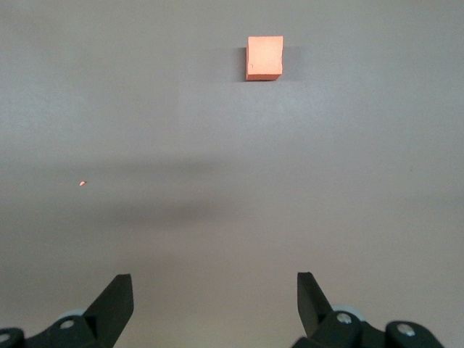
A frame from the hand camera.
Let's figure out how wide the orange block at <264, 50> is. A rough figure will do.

It measures about 0.06 m.

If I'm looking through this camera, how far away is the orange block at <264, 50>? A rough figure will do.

Depth: 0.49 m.

